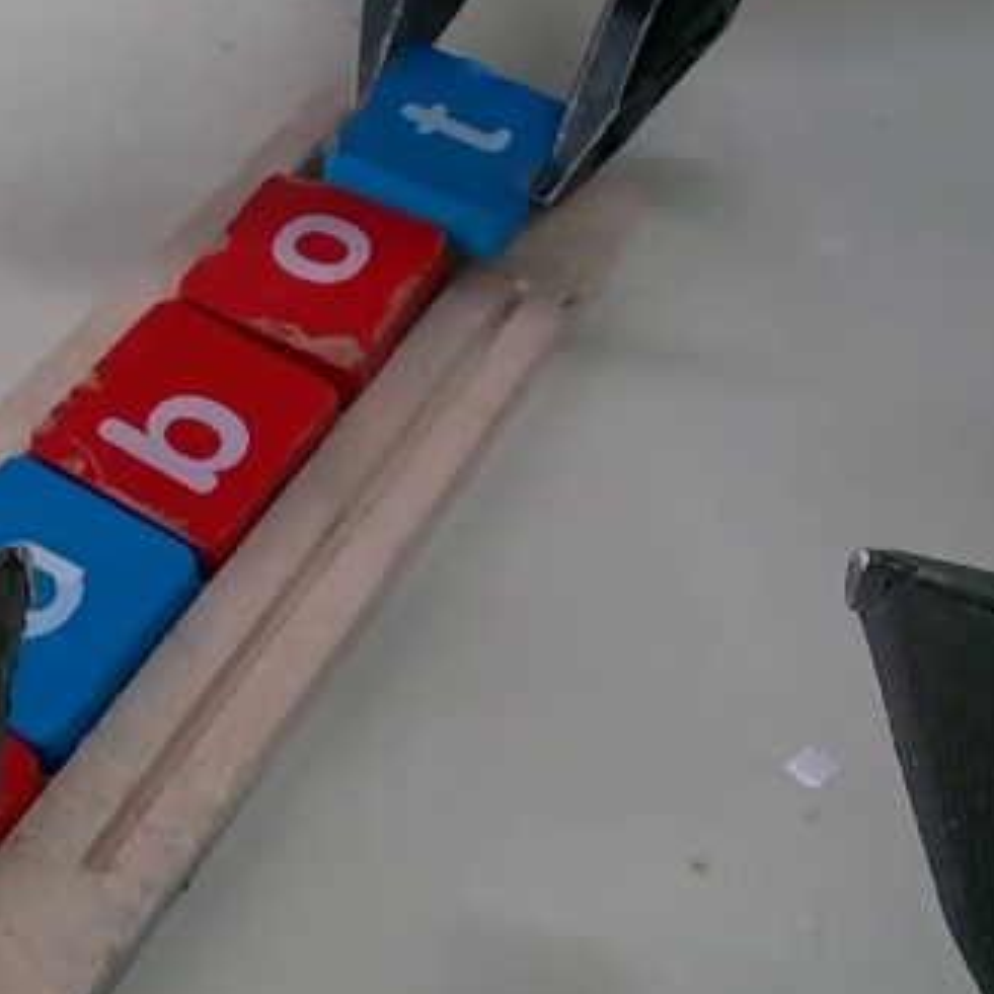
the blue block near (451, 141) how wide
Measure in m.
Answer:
Around 0.03 m.
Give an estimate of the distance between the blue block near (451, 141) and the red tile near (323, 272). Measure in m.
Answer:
Around 0.03 m.
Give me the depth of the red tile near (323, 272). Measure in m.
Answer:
Around 0.18 m.
